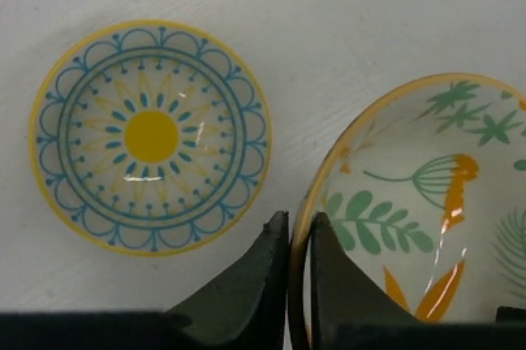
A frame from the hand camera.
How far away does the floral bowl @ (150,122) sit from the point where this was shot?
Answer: Approximately 11.5 inches.
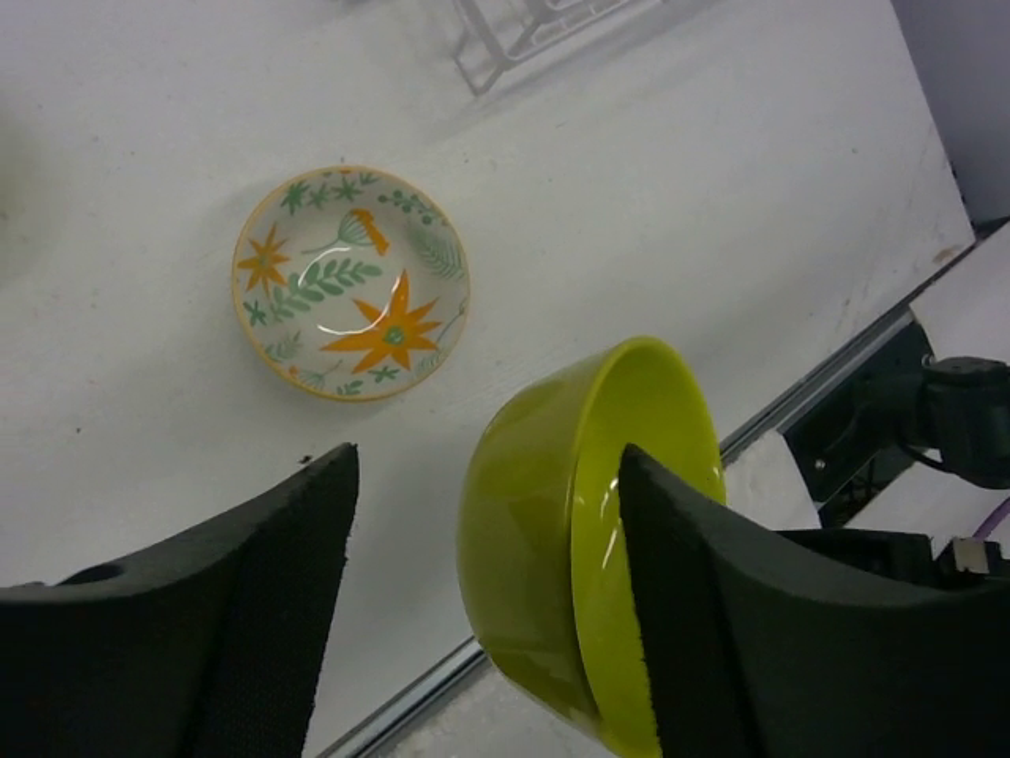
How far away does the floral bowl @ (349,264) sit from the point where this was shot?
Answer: Approximately 14.1 inches.
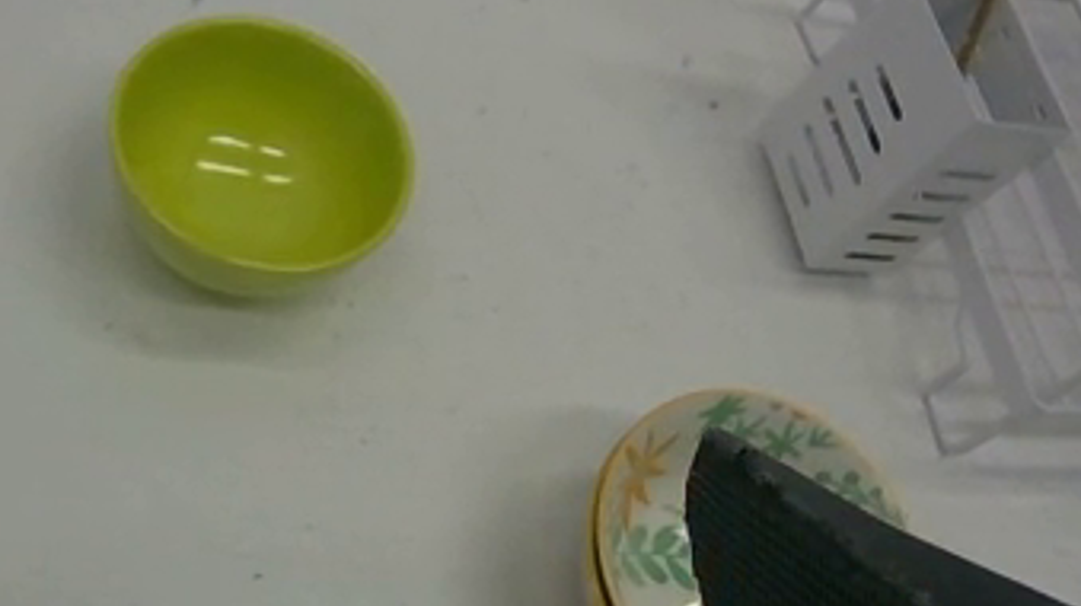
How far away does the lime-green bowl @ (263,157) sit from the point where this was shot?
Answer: Approximately 18.9 inches.
